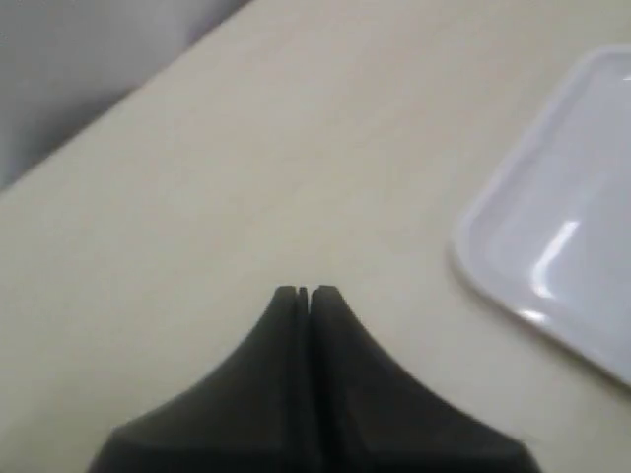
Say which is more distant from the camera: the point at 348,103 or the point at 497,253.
the point at 348,103
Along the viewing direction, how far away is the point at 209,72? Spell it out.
thirty-four centimetres
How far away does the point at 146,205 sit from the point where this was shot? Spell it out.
thirty centimetres
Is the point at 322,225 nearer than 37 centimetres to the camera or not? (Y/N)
Y
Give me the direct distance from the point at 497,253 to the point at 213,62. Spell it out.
twenty-three centimetres
